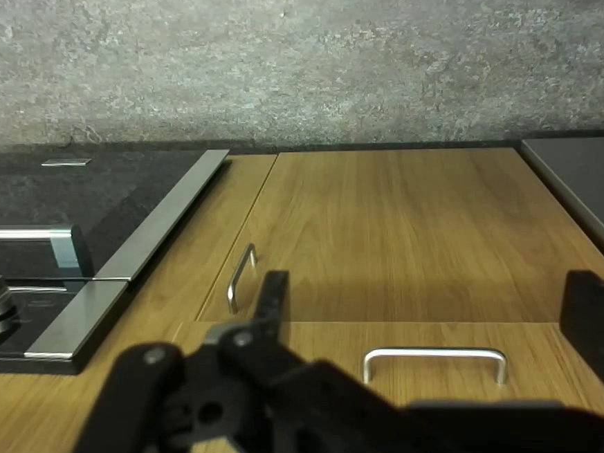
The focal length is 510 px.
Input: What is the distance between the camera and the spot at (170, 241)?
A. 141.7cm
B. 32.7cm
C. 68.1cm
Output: C
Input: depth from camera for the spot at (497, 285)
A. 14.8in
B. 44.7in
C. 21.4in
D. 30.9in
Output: C
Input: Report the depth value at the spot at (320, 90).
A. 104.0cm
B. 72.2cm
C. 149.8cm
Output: A
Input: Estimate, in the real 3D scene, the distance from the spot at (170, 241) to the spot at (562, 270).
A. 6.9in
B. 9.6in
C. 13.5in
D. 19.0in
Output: D
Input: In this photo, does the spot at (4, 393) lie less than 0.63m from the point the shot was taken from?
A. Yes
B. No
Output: A
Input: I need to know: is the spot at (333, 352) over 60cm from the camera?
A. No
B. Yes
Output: A
